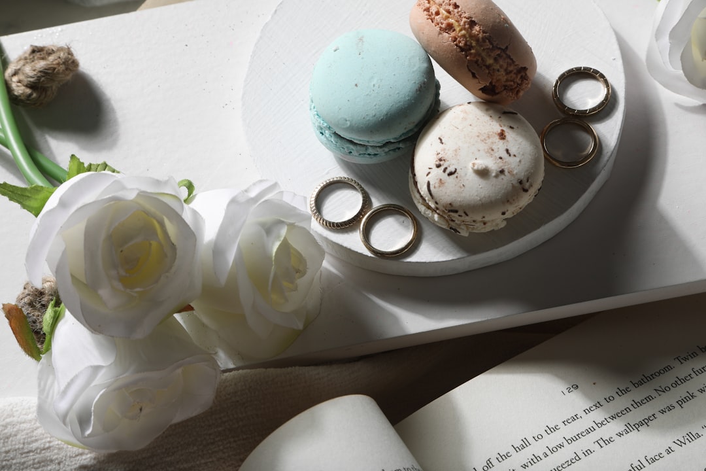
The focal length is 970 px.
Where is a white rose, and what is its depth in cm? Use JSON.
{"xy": [254, 273], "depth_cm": 30.9}
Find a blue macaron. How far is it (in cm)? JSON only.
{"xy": [372, 95], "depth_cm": 32.6}
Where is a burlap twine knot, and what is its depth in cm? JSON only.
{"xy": [37, 304], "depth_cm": 33.4}
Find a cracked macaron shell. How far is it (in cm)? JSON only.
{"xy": [476, 167], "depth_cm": 31.6}
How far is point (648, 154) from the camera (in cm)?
36.3
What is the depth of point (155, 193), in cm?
28.9
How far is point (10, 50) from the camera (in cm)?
41.0
